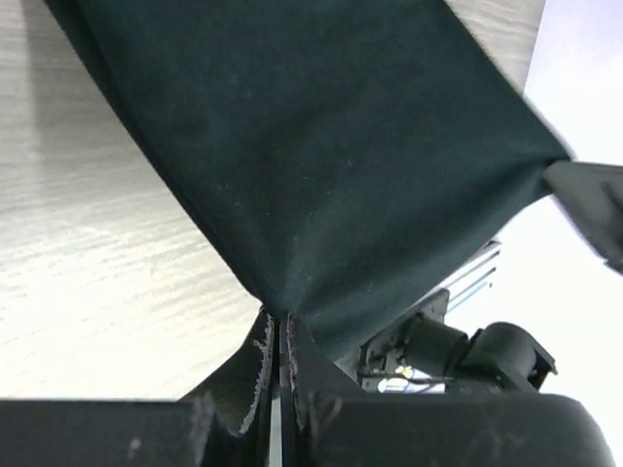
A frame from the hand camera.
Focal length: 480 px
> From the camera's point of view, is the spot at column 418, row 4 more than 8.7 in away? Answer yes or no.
yes
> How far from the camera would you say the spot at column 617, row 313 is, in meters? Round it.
Looking through the camera, the spot at column 617, row 313 is about 0.72 m away.
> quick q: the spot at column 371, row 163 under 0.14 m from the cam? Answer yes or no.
no
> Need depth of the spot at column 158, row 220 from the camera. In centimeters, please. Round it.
In camera coordinates, the spot at column 158, row 220 has a depth of 26 cm.
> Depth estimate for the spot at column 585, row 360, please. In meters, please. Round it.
Relative to the camera, the spot at column 585, row 360 sits at a depth of 0.76 m.
